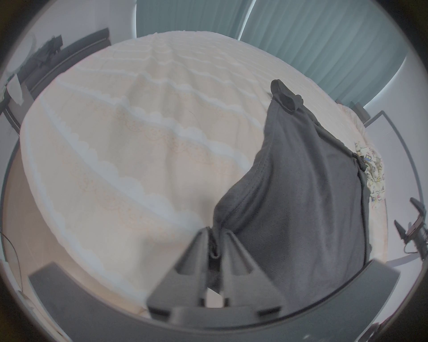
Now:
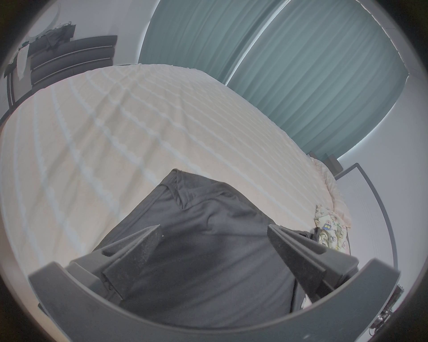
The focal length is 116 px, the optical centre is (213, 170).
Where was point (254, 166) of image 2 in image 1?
[304, 98]
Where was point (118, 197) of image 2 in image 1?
[231, 103]
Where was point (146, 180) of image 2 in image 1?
[243, 94]
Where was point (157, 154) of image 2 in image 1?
[238, 80]
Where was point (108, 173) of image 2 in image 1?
[208, 88]
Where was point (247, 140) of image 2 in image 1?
[289, 80]
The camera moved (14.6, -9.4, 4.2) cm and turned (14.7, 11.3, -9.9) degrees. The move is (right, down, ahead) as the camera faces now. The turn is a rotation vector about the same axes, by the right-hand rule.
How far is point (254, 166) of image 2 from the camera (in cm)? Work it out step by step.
Match in image 1: (304, 98)
Lens distortion: too large to triangulate
Depth by eye ≈ 35.3 cm
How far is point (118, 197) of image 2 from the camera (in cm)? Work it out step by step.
Match in image 1: (231, 103)
Lens distortion: too large to triangulate
Depth by eye ≈ 13.9 cm
